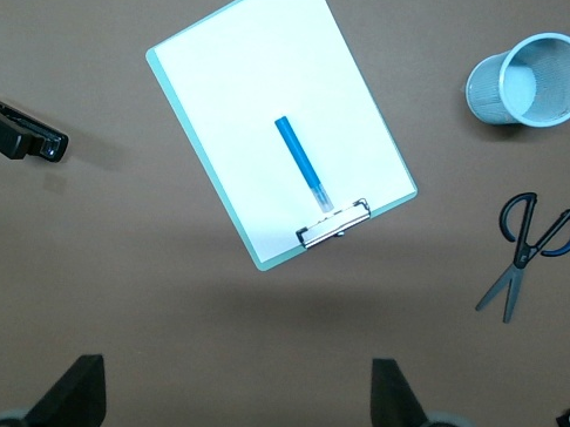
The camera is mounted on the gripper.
In the plane perpendicular to the gripper's axis, the tool must move to align with the blue marker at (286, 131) by 0.03 meters to the right and 0.10 meters up.
The remaining forward travel before the fingers are even with the blue marker is 0.40 meters.
